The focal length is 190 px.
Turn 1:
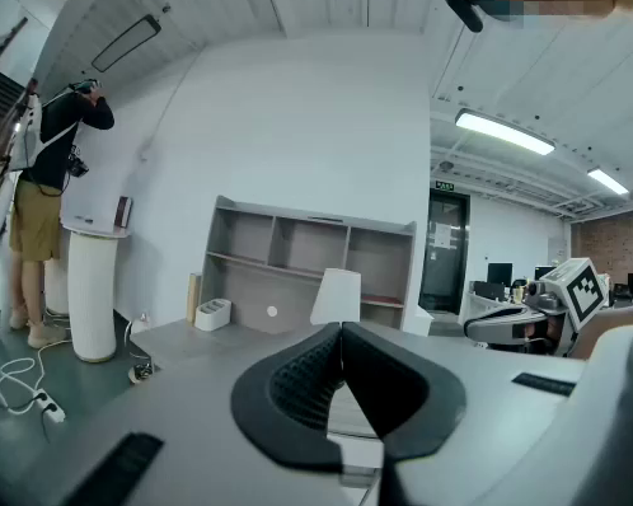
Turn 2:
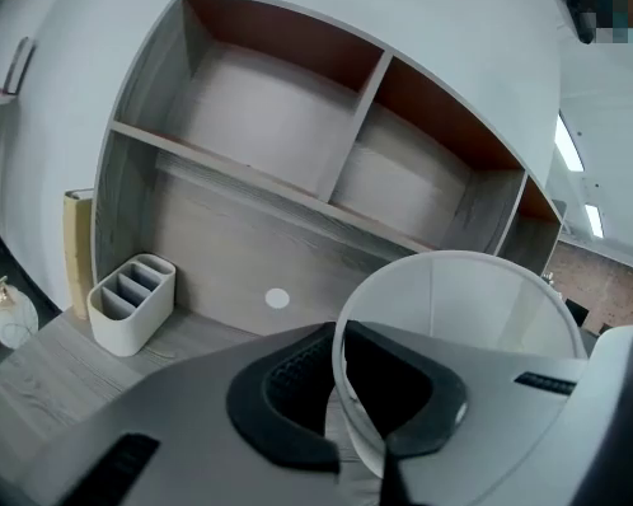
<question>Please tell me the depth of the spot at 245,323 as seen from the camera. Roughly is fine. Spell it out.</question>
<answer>forty-two centimetres</answer>
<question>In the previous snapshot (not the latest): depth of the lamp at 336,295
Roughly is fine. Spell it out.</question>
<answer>fifty-nine centimetres</answer>
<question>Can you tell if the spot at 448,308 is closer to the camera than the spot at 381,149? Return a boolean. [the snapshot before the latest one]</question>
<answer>false</answer>
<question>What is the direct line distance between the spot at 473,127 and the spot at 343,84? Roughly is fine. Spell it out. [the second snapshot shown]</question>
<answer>twenty-three centimetres</answer>
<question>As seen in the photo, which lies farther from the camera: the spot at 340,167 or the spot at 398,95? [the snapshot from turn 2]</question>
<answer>the spot at 398,95</answer>
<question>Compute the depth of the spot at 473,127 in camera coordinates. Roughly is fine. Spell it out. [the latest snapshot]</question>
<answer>twenty centimetres</answer>
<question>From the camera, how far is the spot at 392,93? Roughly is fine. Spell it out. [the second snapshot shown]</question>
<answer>twenty-three centimetres</answer>
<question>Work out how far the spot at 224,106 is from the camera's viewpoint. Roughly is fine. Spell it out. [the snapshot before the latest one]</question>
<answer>one hundred four centimetres</answer>
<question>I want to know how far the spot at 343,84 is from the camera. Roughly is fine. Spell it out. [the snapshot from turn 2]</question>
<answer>twenty-six centimetres</answer>
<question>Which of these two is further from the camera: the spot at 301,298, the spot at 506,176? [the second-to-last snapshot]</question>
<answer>the spot at 506,176</answer>
